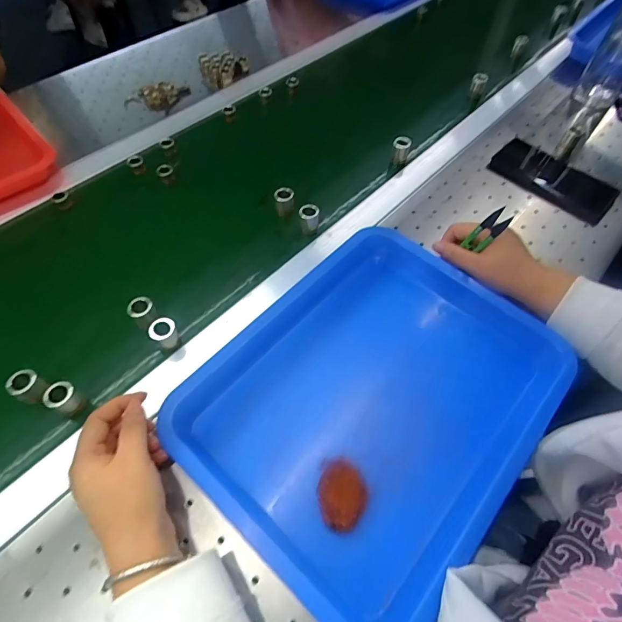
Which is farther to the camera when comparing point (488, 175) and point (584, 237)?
point (488, 175)

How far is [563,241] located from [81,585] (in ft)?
2.001

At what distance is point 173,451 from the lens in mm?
322

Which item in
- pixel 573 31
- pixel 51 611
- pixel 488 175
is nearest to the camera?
pixel 51 611

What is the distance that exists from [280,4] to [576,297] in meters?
1.021

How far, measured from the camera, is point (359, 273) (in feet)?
1.443

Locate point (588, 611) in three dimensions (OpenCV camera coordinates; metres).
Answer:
(0.149, 0.161, 0.214)

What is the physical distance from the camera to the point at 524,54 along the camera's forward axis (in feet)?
2.594

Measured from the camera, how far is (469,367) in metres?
0.410

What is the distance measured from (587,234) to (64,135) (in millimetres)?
801

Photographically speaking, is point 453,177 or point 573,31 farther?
point 573,31

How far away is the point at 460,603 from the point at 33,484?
1.103 feet

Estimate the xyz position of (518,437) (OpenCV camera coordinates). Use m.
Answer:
(0.187, 0.114, 0.360)

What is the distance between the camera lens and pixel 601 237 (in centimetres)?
51.2

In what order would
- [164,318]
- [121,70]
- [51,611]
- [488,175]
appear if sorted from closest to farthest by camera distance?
[51,611] → [164,318] → [488,175] → [121,70]

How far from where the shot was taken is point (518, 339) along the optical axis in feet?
1.325

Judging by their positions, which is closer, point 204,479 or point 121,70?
point 204,479

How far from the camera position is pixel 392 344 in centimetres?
43.1

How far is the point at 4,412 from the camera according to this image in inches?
15.10

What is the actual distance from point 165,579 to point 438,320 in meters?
0.333

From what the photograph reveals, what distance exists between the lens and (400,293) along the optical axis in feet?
1.460

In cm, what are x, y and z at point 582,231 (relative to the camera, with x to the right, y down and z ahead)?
(35.3, -10.3, 51.8)

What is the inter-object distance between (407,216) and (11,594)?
530 millimetres
